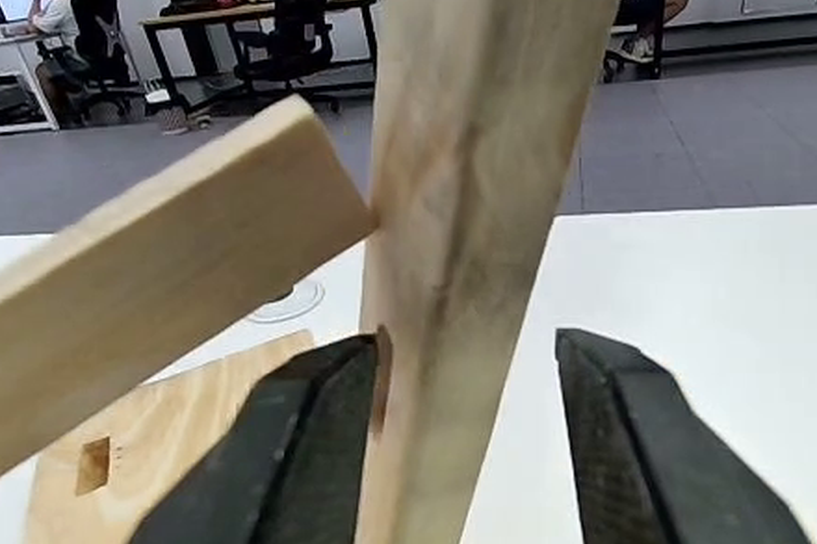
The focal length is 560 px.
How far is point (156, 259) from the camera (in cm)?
8.9
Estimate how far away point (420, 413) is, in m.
0.101
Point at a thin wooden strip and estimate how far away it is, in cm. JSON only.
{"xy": [39, 346], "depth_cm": 8.9}
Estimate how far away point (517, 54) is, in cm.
7.1
